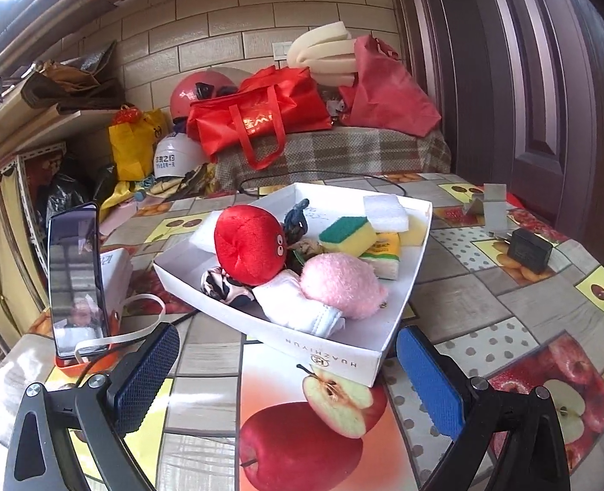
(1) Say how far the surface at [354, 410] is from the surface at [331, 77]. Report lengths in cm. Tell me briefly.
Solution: roughly 89.2 cm
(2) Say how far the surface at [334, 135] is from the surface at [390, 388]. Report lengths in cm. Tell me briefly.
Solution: roughly 69.0 cm
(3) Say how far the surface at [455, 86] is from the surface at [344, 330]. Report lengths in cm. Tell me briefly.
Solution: roughly 86.1 cm
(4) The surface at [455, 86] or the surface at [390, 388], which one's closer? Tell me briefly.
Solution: Should be the surface at [390, 388].
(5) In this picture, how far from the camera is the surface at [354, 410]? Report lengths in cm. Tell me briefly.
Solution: About 14.8 cm.
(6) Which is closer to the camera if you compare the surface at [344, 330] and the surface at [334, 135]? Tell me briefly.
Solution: Going with the surface at [344, 330].
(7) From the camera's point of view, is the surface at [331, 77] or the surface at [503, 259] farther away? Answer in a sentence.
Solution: The surface at [331, 77] is deeper.
